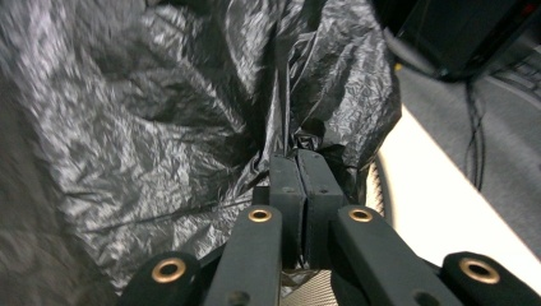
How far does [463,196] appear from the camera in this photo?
17.83 inches

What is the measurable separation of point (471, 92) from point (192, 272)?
2.000 m

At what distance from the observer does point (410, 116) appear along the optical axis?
0.541 meters

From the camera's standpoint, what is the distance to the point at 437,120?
4.766 feet

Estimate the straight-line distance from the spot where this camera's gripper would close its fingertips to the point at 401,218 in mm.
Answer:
371

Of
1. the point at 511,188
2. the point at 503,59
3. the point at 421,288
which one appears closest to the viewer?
the point at 421,288

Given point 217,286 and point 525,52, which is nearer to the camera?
point 217,286

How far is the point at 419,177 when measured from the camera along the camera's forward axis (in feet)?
1.520

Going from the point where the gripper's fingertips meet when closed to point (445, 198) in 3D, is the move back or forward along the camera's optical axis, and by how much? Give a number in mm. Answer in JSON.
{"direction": "forward", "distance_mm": 334}

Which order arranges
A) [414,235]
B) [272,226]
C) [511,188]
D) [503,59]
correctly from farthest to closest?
[503,59]
[511,188]
[414,235]
[272,226]

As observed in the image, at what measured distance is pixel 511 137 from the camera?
1445 millimetres

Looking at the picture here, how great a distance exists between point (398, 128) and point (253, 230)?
1.705ft

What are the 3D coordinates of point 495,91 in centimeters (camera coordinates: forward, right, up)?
(163.8, 135.1, 37.4)

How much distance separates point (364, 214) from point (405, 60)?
189.6 centimetres

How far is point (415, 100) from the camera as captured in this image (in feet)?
4.993

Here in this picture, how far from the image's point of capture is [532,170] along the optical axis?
52.62 inches

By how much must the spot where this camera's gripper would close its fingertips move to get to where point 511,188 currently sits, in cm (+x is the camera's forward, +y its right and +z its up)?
(115.0, 110.2, -15.0)

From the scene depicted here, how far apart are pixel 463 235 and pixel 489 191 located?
3.549 ft

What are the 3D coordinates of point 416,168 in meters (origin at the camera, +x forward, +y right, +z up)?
(0.473, 0.252, -0.026)

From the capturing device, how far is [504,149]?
1391mm

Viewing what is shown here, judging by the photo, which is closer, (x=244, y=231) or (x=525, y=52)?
(x=244, y=231)

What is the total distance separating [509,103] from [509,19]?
1.744 ft

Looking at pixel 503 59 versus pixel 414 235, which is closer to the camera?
pixel 414 235

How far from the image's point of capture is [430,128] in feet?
4.648

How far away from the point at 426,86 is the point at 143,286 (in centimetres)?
185.9

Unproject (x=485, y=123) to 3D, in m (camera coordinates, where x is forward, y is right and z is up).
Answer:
(1.480, 1.166, 0.166)

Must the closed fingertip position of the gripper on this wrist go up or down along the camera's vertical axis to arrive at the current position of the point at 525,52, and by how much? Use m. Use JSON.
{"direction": "up", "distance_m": 0.615}
